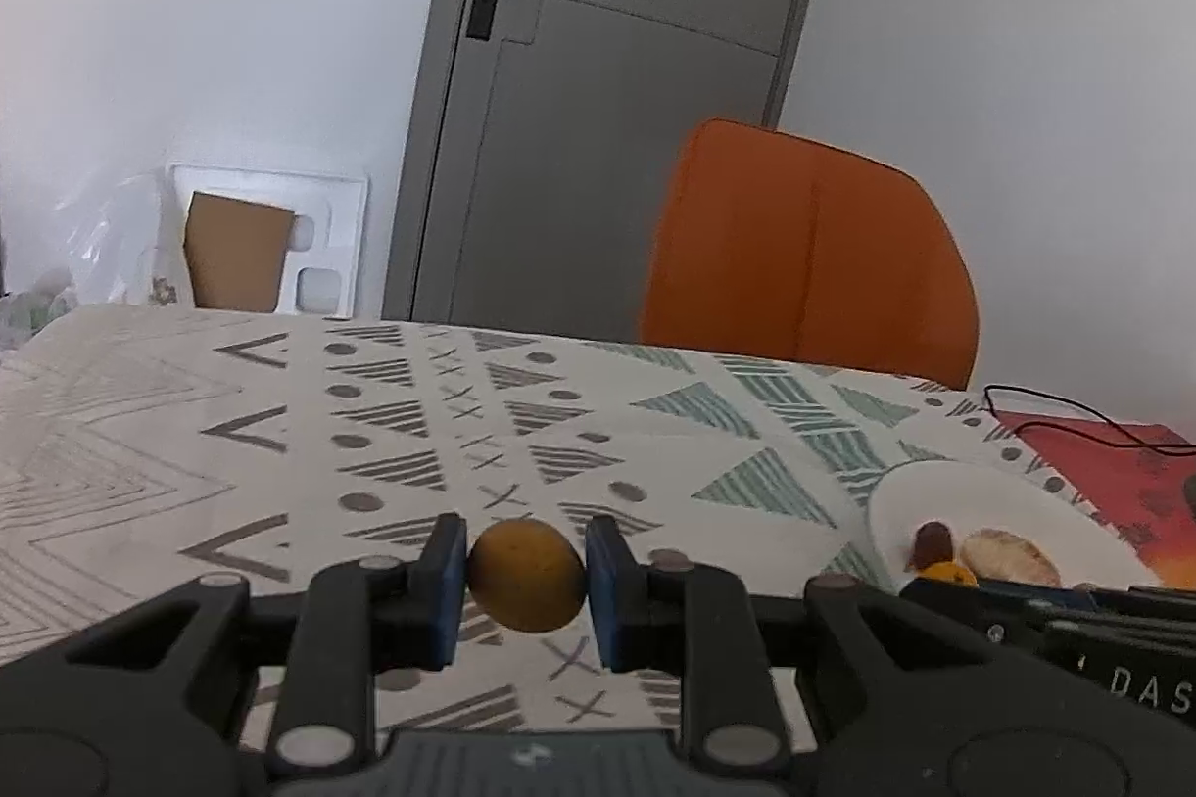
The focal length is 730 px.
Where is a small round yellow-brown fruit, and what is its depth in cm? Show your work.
Location: (524, 570)
Edges: (526, 518), (526, 632)
Size in pixels = 632 − 518 = 114 px
Physical size ≈ 2.1 cm
Depth = focal length × physical size / size in pixels = 730 × 2.1 / 114 = 13.4 cm
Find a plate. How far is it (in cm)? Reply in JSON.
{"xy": [959, 494], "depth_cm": 34.8}
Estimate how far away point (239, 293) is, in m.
1.55
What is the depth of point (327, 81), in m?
1.46
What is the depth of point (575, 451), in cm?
36.6
